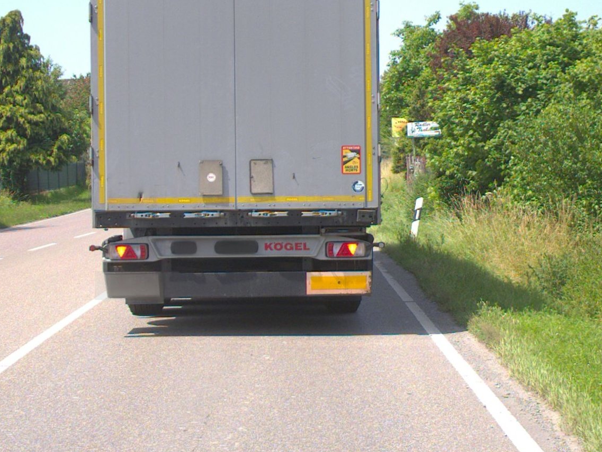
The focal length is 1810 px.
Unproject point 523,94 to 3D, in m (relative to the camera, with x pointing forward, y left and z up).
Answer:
(35.43, -4.36, 2.56)

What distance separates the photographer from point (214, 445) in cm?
999

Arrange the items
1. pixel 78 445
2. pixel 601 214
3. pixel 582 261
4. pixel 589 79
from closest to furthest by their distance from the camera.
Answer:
pixel 78 445
pixel 582 261
pixel 601 214
pixel 589 79

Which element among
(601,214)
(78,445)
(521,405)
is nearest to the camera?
(78,445)

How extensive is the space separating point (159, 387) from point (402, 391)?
168 centimetres

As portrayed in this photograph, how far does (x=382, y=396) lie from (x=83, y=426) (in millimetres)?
2194

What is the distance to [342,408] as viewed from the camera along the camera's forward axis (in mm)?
11439

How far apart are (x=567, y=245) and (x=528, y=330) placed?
1121 centimetres

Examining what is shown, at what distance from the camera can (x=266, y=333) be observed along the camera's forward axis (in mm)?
16284

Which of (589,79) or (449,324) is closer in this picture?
(449,324)

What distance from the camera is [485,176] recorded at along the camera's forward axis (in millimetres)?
39305

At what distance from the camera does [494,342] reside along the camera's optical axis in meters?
15.3

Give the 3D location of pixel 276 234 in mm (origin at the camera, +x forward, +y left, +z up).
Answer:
(18950, 254, -87)

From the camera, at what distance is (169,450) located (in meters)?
9.76

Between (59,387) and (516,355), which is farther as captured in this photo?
(516,355)

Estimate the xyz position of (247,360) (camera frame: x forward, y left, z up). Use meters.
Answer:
(14.28, 0.42, -1.05)

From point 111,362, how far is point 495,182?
25.6 metres

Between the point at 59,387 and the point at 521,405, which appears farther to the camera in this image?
the point at 59,387

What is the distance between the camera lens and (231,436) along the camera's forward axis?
1032 cm

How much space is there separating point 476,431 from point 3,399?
3.24 meters

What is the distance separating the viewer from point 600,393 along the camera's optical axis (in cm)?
1074

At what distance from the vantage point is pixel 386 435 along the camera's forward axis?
10404mm

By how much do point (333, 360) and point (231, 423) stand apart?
3.68 m
